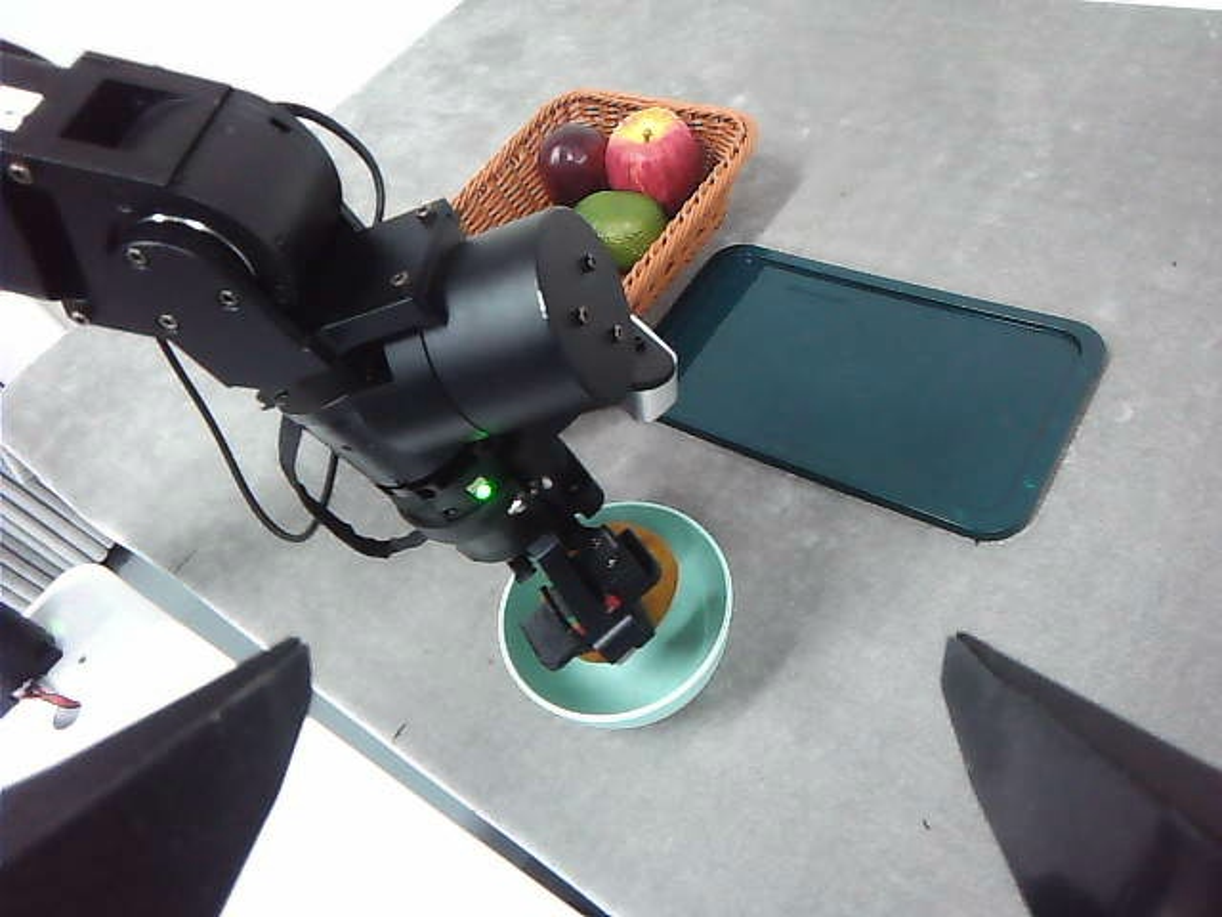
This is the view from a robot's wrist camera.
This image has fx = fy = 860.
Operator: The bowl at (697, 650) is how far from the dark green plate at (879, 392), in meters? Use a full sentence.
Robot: The straight-line distance between the dark green plate at (879, 392) and the bowl at (697, 650) is 0.206 metres.
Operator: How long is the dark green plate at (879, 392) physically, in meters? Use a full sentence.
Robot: The estimate for the length of the dark green plate at (879, 392) is 0.270 metres.
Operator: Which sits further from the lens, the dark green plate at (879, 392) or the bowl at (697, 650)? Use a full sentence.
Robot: Of the bowl at (697, 650) and the dark green plate at (879, 392), the more distant from the viewpoint is the dark green plate.
